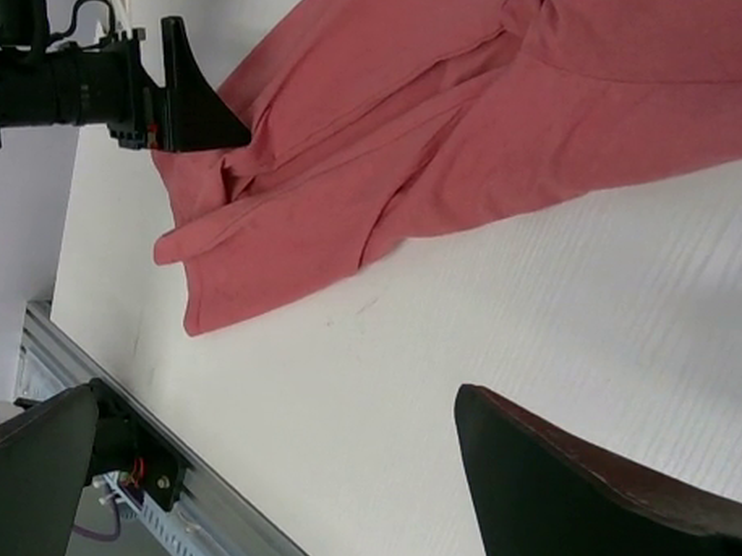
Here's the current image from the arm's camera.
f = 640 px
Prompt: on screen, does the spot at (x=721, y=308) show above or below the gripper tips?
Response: In the photo, the spot at (x=721, y=308) is above the gripper tips.

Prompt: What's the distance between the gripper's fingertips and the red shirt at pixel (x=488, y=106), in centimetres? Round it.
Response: That's about 35 cm.

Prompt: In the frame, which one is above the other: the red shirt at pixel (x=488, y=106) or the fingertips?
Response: The red shirt at pixel (x=488, y=106) appears above the fingertips in the frame.

